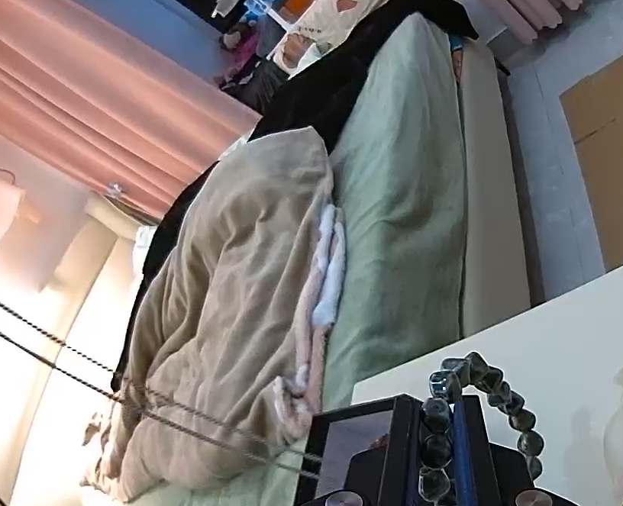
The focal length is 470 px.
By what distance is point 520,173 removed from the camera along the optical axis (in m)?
1.096

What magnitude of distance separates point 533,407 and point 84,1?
99.70 inches

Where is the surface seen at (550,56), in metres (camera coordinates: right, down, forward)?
(0.709, -0.644, 1.255)

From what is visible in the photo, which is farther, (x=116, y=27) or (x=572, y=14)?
(x=116, y=27)

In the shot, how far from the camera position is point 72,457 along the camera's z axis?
1.729m

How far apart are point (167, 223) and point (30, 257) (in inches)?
64.11

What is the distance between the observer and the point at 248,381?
0.524 meters

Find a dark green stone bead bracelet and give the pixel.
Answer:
(505, 398)

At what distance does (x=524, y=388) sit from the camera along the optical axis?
247 millimetres

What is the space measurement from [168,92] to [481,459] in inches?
79.54

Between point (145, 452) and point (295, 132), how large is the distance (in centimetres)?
62.7

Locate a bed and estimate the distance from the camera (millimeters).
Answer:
(402, 195), 640 millimeters

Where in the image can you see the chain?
[50, 360]

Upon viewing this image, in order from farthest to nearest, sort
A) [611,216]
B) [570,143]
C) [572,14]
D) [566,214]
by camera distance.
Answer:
[572,14] > [570,143] > [566,214] > [611,216]

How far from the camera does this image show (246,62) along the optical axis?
7.668ft

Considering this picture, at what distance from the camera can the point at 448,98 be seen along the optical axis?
2.966 ft

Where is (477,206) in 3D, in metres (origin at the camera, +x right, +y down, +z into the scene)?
(0.272, -0.080, 0.745)

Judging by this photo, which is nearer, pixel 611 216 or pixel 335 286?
pixel 335 286

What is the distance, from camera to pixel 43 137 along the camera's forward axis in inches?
83.97

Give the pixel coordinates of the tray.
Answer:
(349, 439)

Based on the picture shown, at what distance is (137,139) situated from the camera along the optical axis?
209.0cm
